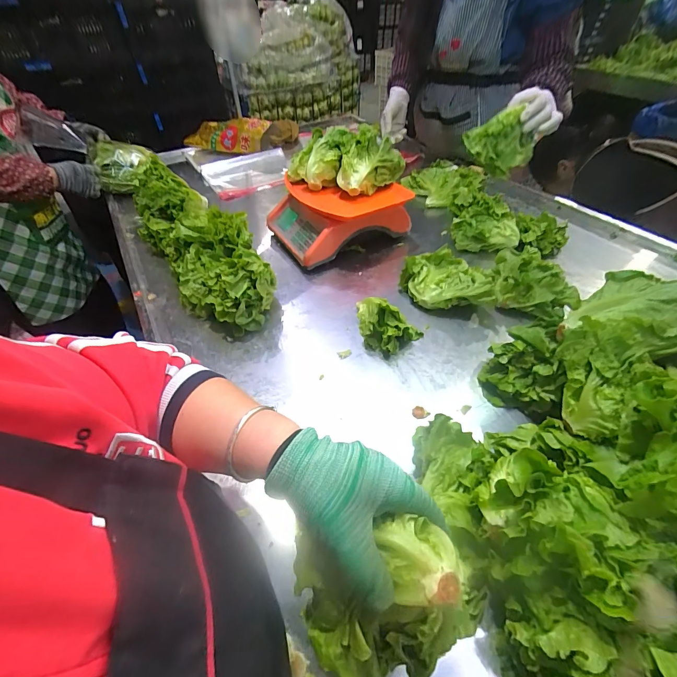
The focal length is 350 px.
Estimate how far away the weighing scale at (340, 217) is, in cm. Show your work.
Edge pixels: (266, 219), (410, 230)
Actual span ≈ 36.3 cm
Span in pixels = sqrt((410 - 266)^2 + (230 - 219)^2) = 144 px
Depth = focal length * actual span / span in pixels = 350 * 36.3 / 144 = 88.2 cm
